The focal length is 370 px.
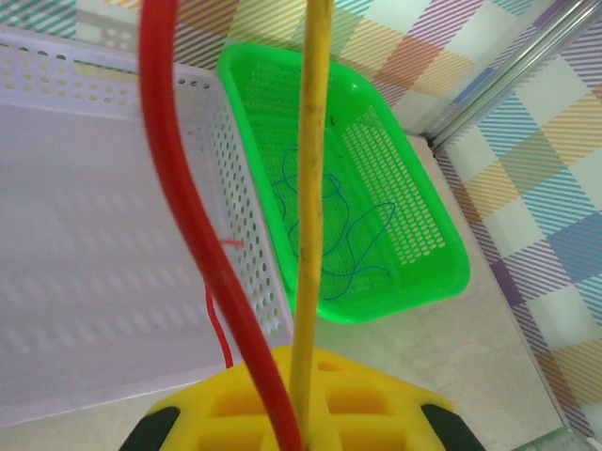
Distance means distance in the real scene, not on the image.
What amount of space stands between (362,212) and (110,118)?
1.166 ft

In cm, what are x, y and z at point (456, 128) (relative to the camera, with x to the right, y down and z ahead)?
(33.8, -20.7, 77.2)

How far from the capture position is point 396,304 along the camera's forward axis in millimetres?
369

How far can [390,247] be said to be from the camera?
1.735ft

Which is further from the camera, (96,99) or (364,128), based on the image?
(364,128)

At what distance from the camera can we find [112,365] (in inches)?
12.19

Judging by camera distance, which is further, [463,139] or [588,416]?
[463,139]

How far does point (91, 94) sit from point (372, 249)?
396 mm

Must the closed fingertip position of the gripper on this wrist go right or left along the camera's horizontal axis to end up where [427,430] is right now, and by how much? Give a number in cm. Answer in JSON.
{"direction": "right", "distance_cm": 1.9}

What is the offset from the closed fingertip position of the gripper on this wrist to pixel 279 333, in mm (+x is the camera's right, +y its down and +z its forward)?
(-15, 58, 231)

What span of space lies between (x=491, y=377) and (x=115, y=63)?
617mm

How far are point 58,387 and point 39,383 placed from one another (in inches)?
0.53

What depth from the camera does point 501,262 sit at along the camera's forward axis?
2.324ft

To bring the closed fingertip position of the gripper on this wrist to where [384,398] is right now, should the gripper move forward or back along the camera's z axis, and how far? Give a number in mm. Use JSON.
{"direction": "back", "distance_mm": 25}

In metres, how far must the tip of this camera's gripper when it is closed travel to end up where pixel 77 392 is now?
0.280

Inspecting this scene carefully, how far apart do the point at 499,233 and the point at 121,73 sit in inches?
27.07

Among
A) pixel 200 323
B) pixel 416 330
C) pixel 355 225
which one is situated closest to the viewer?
pixel 200 323

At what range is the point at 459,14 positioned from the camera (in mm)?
559

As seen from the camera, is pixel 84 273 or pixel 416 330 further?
pixel 416 330

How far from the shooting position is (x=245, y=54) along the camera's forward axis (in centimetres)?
46.0

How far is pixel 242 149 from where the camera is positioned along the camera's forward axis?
1.288 ft

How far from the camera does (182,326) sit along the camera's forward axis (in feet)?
1.157

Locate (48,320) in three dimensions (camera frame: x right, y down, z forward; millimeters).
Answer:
(-206, 78, 304)

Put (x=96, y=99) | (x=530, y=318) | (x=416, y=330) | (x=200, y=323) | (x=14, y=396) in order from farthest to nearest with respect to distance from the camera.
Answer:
1. (x=530, y=318)
2. (x=416, y=330)
3. (x=96, y=99)
4. (x=200, y=323)
5. (x=14, y=396)

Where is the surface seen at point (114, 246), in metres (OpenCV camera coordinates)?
(-0.178, 0.019, 0.360)

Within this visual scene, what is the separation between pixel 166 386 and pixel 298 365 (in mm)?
224

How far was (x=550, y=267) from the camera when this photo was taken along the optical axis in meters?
0.634
